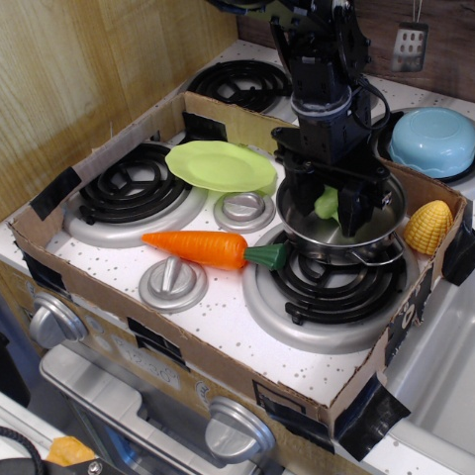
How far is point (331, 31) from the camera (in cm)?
34.0
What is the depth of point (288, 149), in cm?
44.6
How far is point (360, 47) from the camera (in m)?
0.374
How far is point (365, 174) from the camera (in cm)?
39.9
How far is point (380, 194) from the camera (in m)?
0.407
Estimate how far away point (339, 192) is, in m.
0.417
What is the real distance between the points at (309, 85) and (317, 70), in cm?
1.3
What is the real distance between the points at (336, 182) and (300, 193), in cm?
3.9
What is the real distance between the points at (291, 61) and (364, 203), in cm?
11.4
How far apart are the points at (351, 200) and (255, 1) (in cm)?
17.0
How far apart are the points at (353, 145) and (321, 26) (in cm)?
11.0
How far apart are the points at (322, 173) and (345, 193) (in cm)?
3.0
